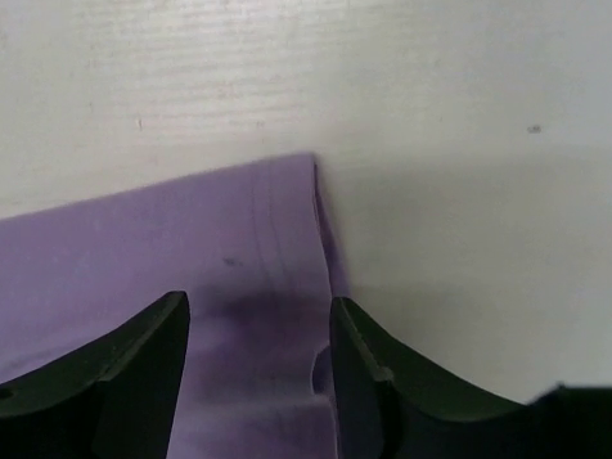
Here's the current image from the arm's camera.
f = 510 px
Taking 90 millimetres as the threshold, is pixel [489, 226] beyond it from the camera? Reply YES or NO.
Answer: YES
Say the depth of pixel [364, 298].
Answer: About 179 millimetres.
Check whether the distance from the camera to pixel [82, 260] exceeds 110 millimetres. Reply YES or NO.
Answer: YES
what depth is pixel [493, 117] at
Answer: Its depth is about 162 millimetres.
